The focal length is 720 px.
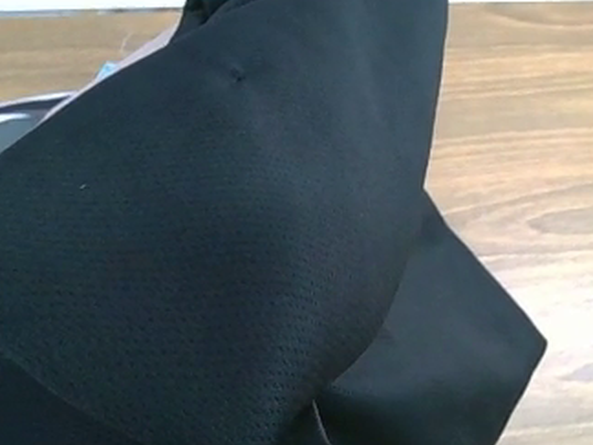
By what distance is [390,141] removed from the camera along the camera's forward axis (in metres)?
0.154

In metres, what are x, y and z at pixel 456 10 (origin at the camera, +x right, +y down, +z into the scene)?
(0.097, -0.128, 0.450)

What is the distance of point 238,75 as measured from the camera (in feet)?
0.464

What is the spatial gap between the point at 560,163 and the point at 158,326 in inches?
15.26

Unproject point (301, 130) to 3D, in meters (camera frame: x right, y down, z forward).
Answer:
(0.001, -0.017, 0.136)

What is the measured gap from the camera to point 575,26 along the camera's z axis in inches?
18.19

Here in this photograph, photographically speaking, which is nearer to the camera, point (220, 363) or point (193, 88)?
point (220, 363)

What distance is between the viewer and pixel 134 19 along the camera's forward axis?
1.357 feet

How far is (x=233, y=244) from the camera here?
0.113m

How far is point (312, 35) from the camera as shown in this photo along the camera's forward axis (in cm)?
16.2

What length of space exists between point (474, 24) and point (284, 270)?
376 millimetres

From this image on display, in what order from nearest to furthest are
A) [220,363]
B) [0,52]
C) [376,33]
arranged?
[220,363] → [376,33] → [0,52]

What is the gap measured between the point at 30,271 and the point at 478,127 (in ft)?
1.216

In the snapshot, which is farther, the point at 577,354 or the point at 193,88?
the point at 577,354

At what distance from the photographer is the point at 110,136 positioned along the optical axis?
0.122 m

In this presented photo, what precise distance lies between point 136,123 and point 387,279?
5.3 cm

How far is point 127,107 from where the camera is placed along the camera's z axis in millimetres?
129

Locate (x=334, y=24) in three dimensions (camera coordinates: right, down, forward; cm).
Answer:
(0.9, -4.5, 17.0)

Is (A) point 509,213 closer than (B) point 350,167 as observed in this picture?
No

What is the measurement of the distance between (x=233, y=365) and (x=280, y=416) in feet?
0.034

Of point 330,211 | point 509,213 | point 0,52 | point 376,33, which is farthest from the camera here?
point 509,213

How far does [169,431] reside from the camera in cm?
9.8
